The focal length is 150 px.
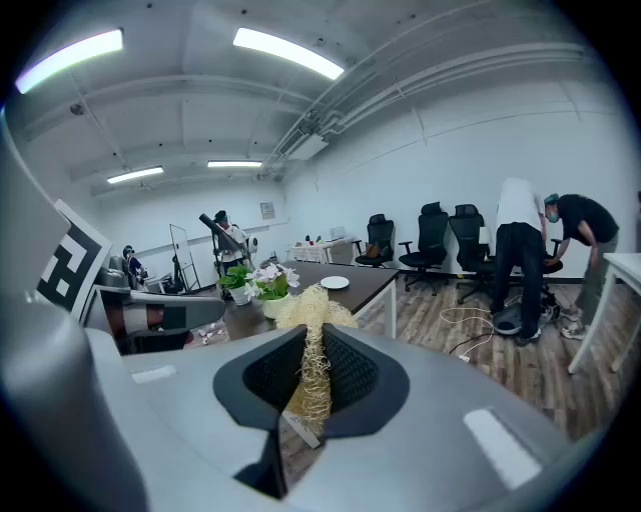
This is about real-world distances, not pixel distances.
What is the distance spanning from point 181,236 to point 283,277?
388.3 centimetres

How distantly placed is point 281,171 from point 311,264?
4274 mm

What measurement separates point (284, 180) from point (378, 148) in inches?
131.15

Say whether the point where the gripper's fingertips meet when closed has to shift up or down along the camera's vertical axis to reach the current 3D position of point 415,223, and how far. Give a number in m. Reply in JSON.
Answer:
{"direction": "up", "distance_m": 0.544}

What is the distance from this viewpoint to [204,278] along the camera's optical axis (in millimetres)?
3619

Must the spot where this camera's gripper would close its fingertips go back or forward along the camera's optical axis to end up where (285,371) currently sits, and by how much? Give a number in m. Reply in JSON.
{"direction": "back", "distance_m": 0.029}

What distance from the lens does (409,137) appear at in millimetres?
1758

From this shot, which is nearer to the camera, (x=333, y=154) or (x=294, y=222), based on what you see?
(x=333, y=154)

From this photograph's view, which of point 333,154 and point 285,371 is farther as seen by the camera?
point 333,154

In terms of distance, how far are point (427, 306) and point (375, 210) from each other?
1797 millimetres

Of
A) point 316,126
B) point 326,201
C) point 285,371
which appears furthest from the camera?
point 326,201

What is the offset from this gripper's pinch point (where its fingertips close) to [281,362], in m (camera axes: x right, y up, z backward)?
(-0.014, -0.009, 0.032)

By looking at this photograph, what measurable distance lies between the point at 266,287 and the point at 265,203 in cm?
473.6

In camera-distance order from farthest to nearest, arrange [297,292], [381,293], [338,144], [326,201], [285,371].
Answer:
[326,201]
[338,144]
[297,292]
[381,293]
[285,371]

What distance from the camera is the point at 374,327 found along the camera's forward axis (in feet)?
4.62

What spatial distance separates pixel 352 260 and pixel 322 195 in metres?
1.71

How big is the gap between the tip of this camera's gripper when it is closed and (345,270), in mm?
848

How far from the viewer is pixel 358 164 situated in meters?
2.59

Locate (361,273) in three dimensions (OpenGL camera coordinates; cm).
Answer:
(24.0, -10.4, -82.8)

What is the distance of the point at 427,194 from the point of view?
72.49 inches

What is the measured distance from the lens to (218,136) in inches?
90.80

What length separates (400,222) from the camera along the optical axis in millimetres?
2281

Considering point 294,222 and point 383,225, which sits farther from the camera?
point 294,222

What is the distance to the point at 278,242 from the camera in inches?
194.26

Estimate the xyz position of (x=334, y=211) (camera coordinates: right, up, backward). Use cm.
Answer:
(35.8, 98.6, -334.1)

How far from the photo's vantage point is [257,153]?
10.262 feet

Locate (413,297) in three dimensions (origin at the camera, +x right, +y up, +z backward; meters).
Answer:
(1.211, -0.545, -1.713)
